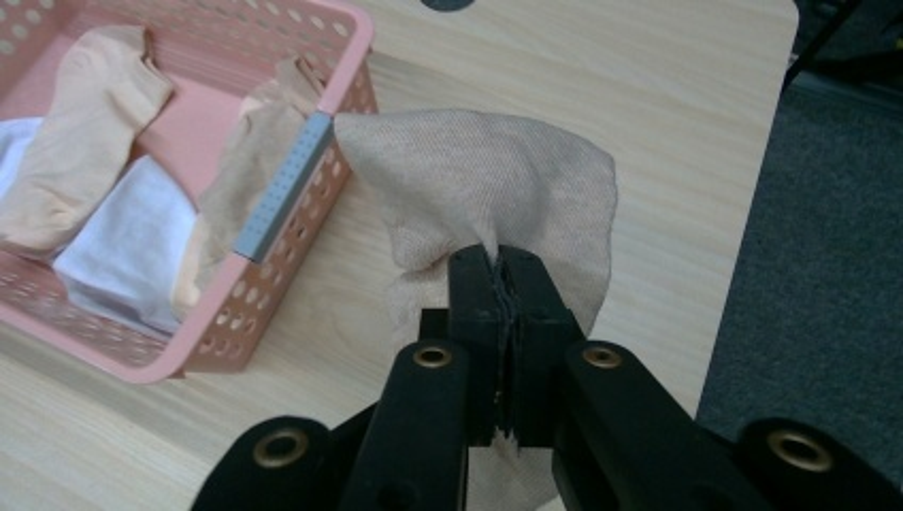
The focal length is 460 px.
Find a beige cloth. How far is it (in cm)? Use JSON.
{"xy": [280, 103], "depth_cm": 29.7}
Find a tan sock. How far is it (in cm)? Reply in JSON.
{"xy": [111, 92], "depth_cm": 32.9}
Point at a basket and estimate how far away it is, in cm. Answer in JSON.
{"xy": [224, 39], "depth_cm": 31.4}
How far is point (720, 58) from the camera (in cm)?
32.2
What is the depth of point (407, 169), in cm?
12.3
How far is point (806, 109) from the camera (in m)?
1.060
